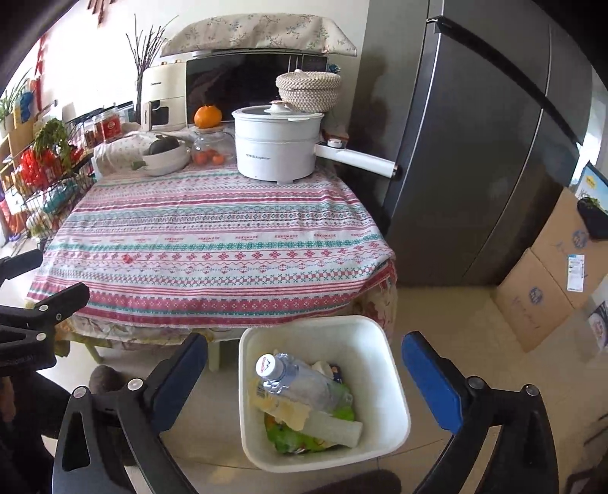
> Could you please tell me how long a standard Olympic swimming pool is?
A standard Olympic swimming pool is 50 metres long.
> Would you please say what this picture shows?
It shows a home interior with a cloth-covered table holding kitchen items, a bin of discarded things on the floor, and dark robot or gripper parts at the edges.
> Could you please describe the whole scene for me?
A table with a patterned red, white and green cloth stands against a pale wall, with a white electric pot, a bowl and other kitchen items on it. A large dark grey refrigerator and some cardboard boxes are to the right, and an open white container with a bottle and wrappers sits on the tiled floor. Black gripper parts, some with blue pads, reach in from the edges of the view.
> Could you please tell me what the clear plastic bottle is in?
The clear plastic bottle is in the white bin on the floor.
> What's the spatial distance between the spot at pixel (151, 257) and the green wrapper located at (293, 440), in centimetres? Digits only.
41.0
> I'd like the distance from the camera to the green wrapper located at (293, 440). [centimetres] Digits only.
33.9
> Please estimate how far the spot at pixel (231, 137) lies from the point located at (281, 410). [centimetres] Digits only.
67.1
